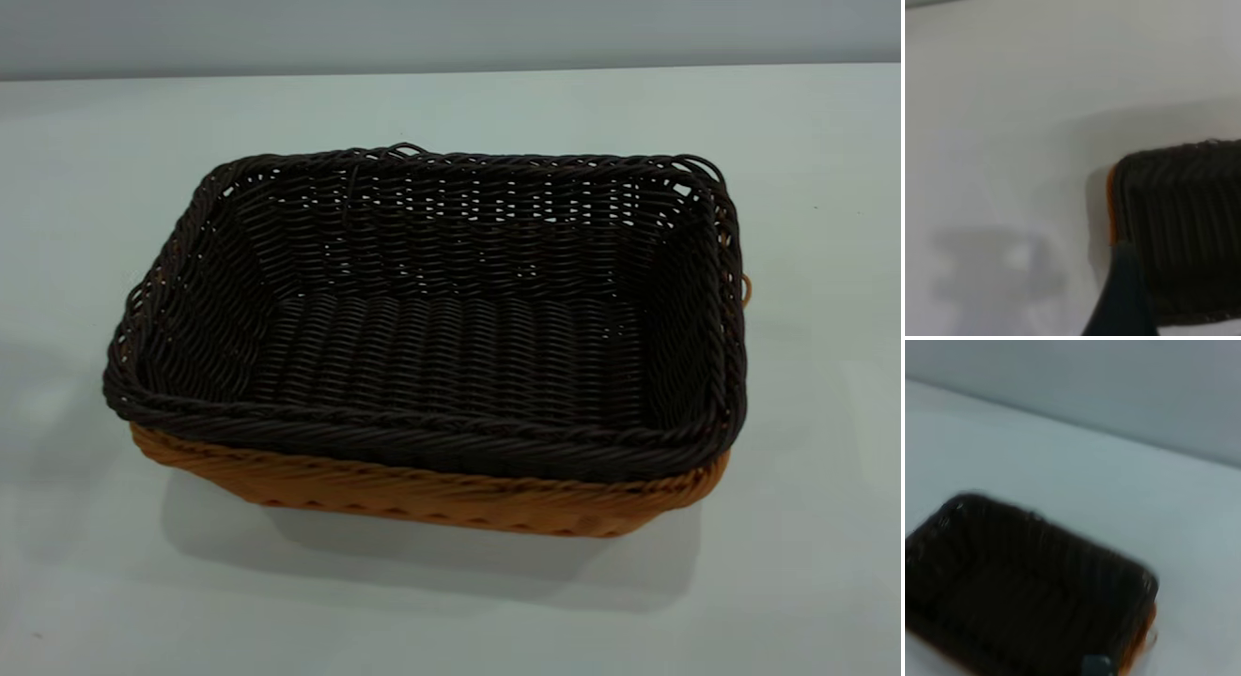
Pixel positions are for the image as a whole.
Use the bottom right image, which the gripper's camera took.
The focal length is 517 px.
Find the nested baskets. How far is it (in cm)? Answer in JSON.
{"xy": [1009, 605], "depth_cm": 64.2}
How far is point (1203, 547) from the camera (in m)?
0.687
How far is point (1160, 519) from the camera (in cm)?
72.0
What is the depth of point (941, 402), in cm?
90.5
